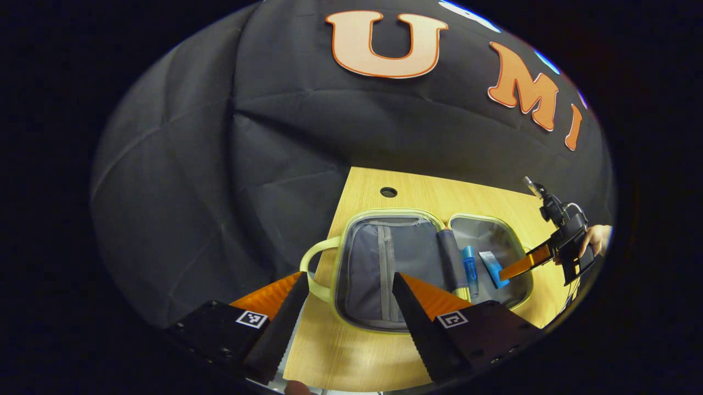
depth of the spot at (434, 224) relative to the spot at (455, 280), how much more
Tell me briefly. 12.8 cm.
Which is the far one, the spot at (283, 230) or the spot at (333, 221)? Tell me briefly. That's the spot at (283, 230).
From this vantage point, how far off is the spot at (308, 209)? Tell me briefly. It's roughly 70.1 cm from the lens.
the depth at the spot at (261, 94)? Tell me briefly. It's about 38.6 cm away.
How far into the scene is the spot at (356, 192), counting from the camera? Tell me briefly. Maybe 54.4 cm.
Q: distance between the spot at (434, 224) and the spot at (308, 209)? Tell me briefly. Roughly 49.2 cm.
